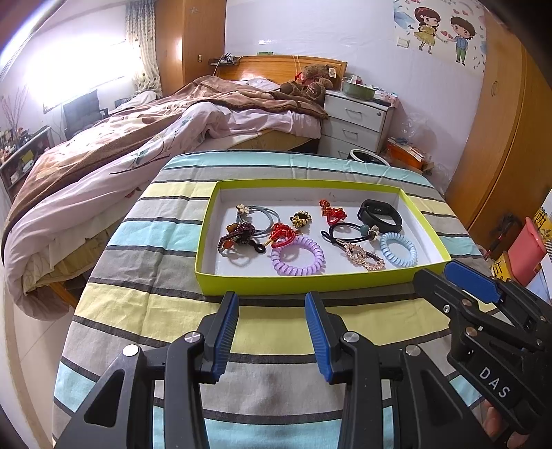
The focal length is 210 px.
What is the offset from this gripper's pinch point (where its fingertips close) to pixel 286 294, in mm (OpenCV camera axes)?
(12, 14, 61)

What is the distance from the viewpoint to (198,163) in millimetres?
365

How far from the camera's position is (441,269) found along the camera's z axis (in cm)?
19.4

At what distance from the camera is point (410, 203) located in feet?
0.87

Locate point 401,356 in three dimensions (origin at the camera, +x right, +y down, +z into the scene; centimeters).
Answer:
(5.0, 4.5, 6.3)

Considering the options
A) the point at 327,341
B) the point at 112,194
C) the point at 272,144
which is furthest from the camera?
the point at 272,144

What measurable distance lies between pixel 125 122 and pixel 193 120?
0.79 m

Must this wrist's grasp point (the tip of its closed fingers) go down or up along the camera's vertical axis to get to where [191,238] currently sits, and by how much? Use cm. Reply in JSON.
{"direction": "up", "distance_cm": 3.9}

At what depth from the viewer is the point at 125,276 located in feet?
0.60

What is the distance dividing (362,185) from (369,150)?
3.522 feet

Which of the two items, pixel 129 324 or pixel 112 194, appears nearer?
pixel 129 324

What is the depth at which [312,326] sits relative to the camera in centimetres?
9.9

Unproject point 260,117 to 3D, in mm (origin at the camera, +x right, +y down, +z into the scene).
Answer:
(-60, -578, 869)

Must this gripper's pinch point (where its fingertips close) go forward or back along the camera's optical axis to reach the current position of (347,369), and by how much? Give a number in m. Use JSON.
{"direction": "back", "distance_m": 0.066}

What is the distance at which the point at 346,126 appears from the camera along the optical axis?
3.625ft

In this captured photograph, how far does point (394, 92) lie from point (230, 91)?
3.849 ft

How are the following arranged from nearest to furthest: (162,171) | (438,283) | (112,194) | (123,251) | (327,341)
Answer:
1. (327,341)
2. (438,283)
3. (123,251)
4. (162,171)
5. (112,194)

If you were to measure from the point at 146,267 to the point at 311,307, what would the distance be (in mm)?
179

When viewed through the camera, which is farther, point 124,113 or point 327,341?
point 124,113

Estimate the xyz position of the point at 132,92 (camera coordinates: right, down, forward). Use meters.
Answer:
(-1.756, -1.849, 1.690)

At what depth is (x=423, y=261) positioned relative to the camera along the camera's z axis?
224 mm

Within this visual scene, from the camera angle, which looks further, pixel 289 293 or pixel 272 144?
pixel 272 144

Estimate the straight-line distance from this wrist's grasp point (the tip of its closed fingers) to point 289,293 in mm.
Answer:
61

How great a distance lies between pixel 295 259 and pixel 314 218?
0.07 m

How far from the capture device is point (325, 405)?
123 mm

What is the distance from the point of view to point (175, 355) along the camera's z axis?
0.212ft

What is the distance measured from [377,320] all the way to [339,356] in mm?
131
